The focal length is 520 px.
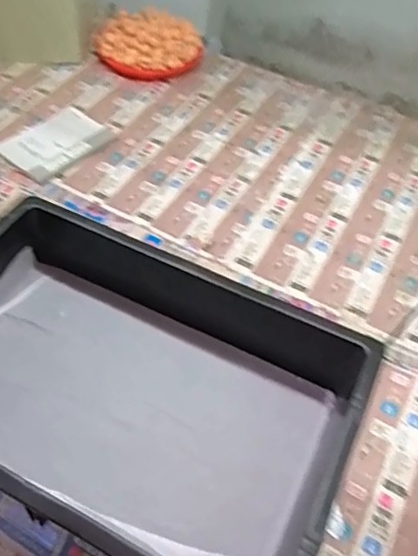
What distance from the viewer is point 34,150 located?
1059 millimetres

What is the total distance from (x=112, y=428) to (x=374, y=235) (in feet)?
2.07

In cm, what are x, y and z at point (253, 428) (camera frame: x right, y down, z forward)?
(4.7, 16.4, 55.9)

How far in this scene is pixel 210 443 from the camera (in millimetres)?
547

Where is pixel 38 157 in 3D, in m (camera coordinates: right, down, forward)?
(-0.344, -0.240, 1.053)

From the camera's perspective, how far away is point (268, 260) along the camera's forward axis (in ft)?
2.99

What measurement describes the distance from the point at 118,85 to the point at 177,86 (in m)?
0.13

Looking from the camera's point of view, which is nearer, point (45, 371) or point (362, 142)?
point (45, 371)

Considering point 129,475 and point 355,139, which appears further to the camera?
point 355,139

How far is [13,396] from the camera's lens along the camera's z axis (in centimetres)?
55.4

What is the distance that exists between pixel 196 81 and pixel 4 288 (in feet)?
2.58

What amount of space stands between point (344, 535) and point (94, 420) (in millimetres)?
334

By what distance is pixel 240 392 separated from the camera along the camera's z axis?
0.59 metres

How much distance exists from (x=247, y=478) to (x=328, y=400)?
0.14 metres

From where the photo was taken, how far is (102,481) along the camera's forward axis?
1.674ft

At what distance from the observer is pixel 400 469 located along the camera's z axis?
0.69 m

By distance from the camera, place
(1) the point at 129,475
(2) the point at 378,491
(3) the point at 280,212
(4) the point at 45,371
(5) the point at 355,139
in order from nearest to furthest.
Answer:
(1) the point at 129,475 < (4) the point at 45,371 < (2) the point at 378,491 < (3) the point at 280,212 < (5) the point at 355,139

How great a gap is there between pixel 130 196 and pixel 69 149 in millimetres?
192

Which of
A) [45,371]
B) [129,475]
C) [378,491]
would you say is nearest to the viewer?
[129,475]

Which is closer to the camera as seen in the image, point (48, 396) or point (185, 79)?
point (48, 396)

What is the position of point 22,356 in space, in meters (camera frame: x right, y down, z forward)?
(-0.222, 0.093, 0.595)

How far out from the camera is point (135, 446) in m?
0.54

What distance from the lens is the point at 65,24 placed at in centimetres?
119.1
